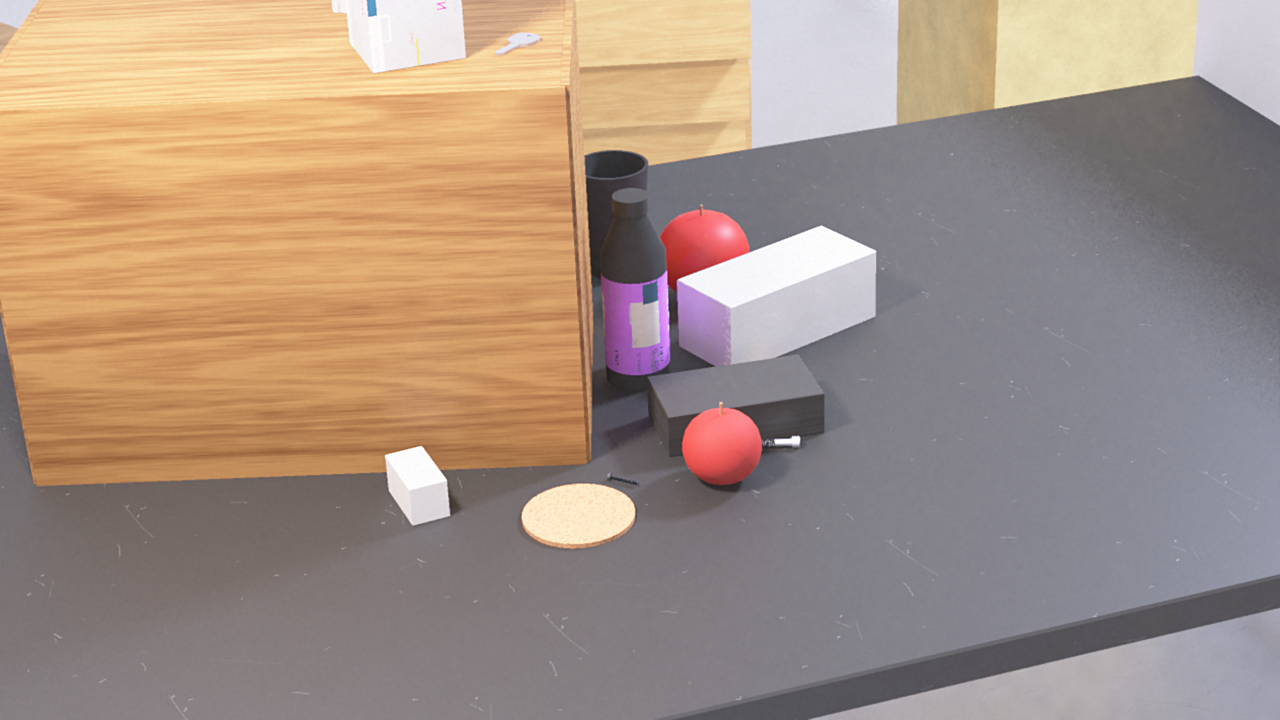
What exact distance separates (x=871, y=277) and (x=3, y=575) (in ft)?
2.533

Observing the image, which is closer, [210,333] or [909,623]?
[909,623]

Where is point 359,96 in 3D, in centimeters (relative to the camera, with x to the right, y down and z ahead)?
(-20.3, -19.1, 160.8)

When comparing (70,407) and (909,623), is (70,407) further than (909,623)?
Yes

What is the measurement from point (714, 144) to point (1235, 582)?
1.722m

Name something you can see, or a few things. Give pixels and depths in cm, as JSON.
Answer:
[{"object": "key", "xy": [519, 42], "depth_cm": 168.7}, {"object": "bottle", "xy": [634, 294], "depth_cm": 181.6}]

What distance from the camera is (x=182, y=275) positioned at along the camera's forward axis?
5.488 feet

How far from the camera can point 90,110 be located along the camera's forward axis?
161.0 centimetres

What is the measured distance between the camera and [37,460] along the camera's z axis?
5.730 ft

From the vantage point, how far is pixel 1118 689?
246.6 centimetres

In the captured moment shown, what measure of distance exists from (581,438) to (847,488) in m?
0.212

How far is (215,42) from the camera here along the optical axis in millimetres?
1723

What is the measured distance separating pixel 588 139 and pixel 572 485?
1.526 metres

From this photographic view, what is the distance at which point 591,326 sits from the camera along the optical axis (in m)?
1.925

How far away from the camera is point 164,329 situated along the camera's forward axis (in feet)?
5.557

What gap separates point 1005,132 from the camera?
2.326 m

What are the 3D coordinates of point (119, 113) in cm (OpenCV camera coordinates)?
(-37.9, -17.9, 161.1)

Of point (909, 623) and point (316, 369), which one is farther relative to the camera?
point (316, 369)
